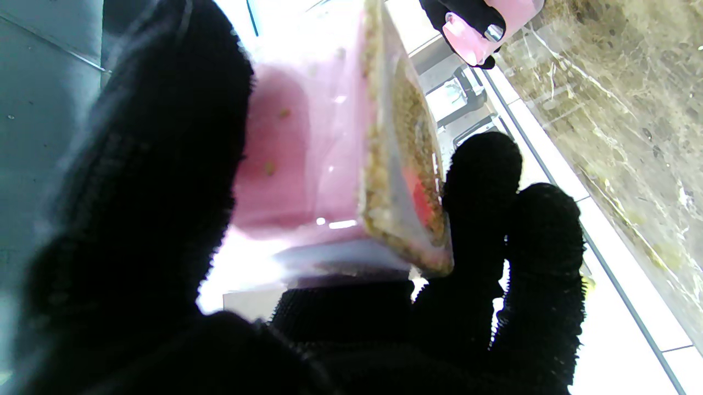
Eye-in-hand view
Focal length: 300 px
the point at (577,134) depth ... 14.6 in
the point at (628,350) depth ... 17.0 in
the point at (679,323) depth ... 14.2 in
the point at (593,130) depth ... 13.0 in
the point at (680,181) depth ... 9.5 in
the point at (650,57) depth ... 8.1 in
